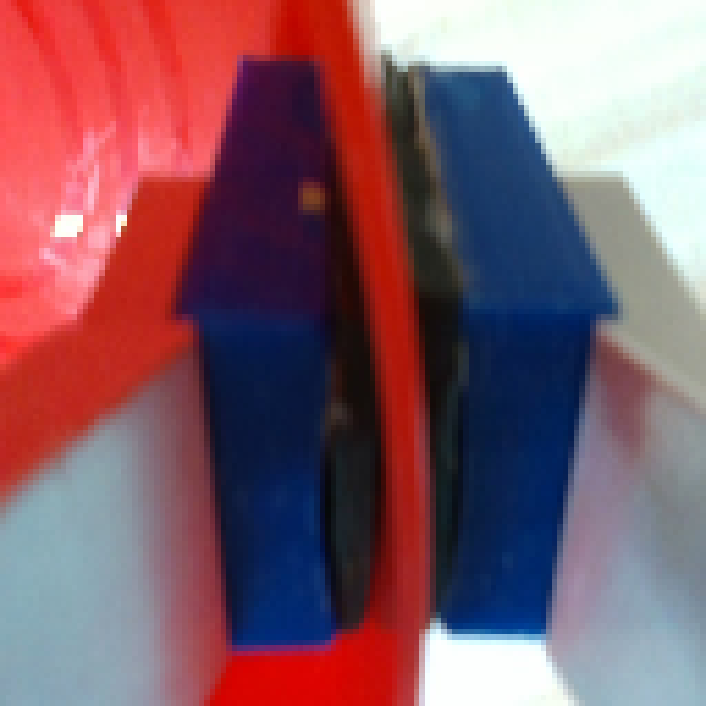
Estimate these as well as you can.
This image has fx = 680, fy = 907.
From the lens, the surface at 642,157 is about 15.2 cm away.
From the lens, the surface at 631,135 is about 15.0 cm away.
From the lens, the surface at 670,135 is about 15.0 cm away.
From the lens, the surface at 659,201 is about 15.6 cm away.
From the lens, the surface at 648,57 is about 14.3 cm away.
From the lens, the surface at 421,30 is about 13.8 cm away.
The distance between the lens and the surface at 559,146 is 15.1 cm.
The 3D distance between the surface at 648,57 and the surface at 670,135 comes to 1.5 cm.
